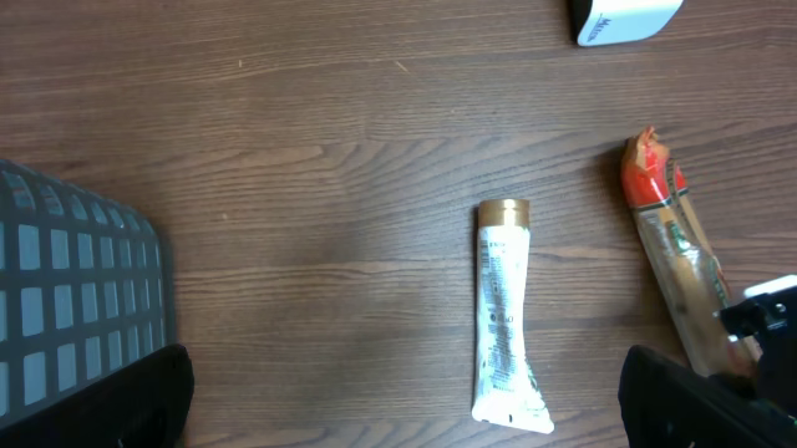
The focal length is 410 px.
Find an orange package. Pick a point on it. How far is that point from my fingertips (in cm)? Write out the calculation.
Where the fingertips would meet: pixel (396, 368), depth ≈ 9.5 cm
Orange package: pixel (681, 256), depth ≈ 35.8 cm
Forward = object depth - fingertip depth = 35.8 - 9.5 = 26.3 cm
Right of the fingertips ≈ 25.2 cm
Down from the fingertips ≈ -0.6 cm
Straight-line distance = √(forward² + right² + down²) = √(26.3² + 25.2² + (-0.6)²) = 36.4 cm
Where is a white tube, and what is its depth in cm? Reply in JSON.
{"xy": [507, 398], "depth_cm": 36.3}
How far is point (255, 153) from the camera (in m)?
0.42
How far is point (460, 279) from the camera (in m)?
0.41
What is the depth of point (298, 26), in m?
0.44
